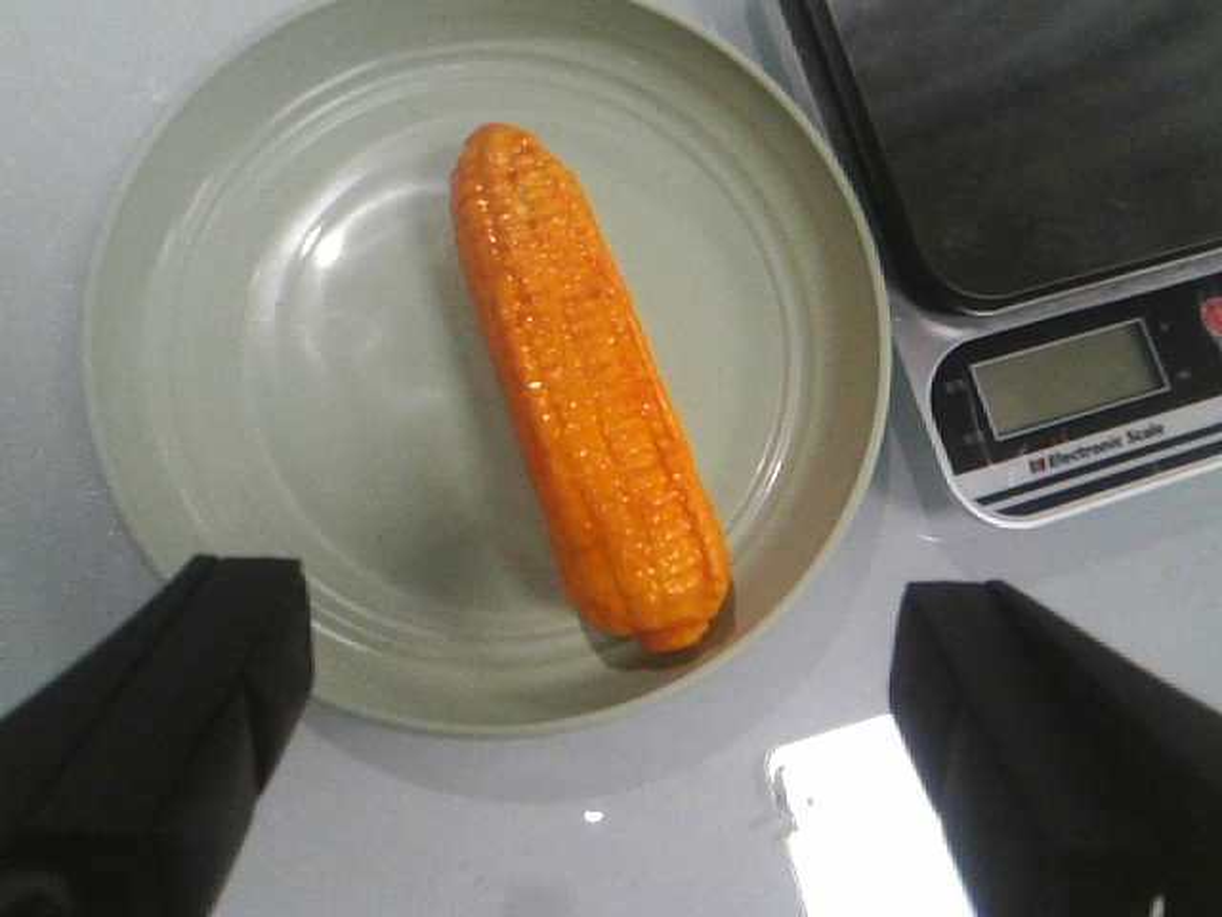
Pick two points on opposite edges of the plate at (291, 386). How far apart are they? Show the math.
True span ≈ 19.4 cm
Edge pixels: (84, 367), (888, 367)
Span in the image = 888 - 84 = 804 px
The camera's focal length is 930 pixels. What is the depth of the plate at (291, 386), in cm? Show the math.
Depth = focal length · true span / span in the image = 930 · 19.4 / 804 = 22.4 cm
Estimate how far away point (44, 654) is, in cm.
23.0
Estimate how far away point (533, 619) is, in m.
0.237
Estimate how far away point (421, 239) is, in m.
0.258
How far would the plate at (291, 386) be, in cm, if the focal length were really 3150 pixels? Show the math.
Depth = focal length · true span / span in the image = 3150 · 19.4 / 804 = 76.0 cm
